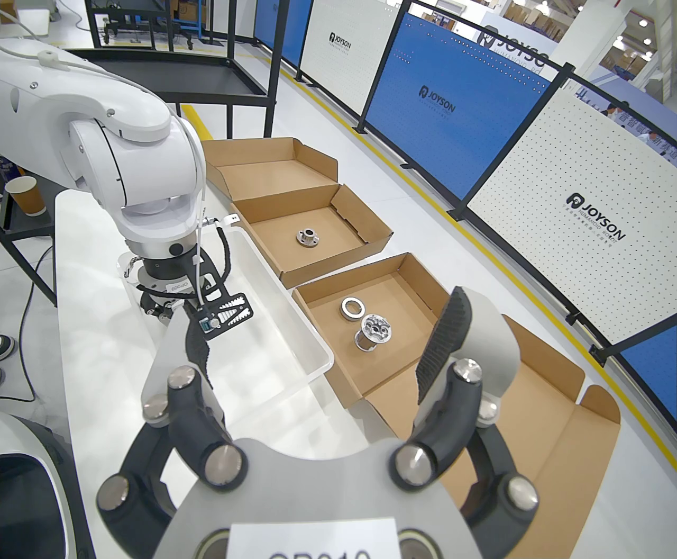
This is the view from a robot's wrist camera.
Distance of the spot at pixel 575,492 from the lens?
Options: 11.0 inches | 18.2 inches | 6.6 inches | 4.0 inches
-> 11.0 inches
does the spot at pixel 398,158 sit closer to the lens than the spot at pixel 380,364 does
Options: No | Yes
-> No
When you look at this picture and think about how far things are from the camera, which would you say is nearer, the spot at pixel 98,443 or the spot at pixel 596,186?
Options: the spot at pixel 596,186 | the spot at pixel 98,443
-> the spot at pixel 98,443
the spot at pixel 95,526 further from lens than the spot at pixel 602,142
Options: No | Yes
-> No
